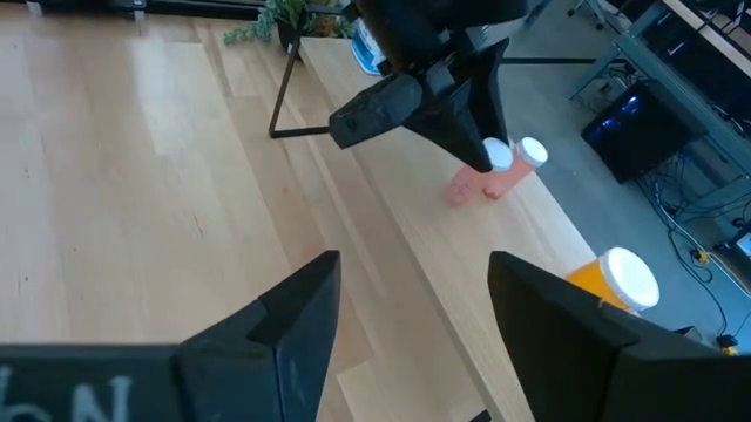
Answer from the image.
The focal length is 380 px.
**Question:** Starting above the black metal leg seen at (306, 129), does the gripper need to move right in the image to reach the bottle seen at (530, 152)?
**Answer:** yes

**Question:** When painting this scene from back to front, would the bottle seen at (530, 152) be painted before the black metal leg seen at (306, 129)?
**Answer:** no

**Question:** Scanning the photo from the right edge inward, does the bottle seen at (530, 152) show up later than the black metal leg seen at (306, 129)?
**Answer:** no

